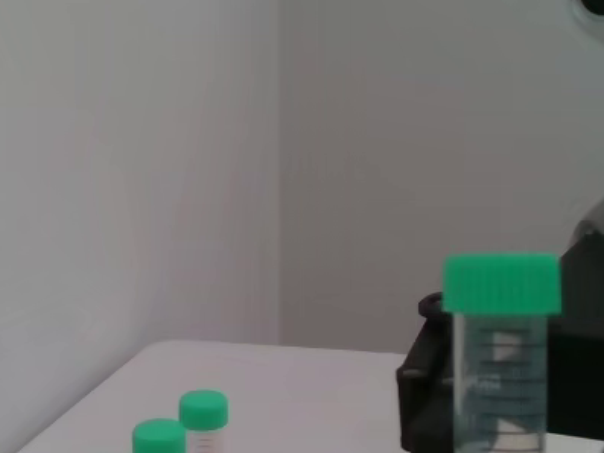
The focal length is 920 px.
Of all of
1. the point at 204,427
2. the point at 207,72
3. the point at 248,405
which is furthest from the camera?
the point at 207,72

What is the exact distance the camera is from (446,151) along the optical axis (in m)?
1.127

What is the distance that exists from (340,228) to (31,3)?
0.635 metres

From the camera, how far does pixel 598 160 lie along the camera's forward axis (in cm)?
108.5

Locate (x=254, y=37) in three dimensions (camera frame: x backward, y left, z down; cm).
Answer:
(-106.0, 5.4, -21.6)

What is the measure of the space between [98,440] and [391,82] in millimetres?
658

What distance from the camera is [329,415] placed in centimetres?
64.3

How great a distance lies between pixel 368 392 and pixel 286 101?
561mm

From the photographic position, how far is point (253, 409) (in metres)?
0.650

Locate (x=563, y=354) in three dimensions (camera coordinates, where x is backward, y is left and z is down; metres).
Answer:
(-0.231, -0.064, 0.032)

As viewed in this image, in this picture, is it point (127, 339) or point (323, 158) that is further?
point (323, 158)

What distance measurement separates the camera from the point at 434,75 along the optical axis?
111.1cm

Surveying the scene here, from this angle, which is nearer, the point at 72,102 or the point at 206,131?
the point at 72,102

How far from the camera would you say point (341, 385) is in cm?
69.5

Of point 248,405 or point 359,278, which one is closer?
point 248,405

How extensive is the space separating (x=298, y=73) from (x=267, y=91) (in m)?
0.060

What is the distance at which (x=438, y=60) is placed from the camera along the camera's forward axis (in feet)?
3.628

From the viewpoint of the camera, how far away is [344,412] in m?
0.649

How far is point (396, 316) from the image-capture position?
118.8 centimetres

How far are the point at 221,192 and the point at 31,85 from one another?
382 millimetres

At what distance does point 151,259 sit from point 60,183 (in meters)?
0.173

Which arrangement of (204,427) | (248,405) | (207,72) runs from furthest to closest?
(207,72), (248,405), (204,427)

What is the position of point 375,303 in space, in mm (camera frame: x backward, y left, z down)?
(-1191, -94, 99)
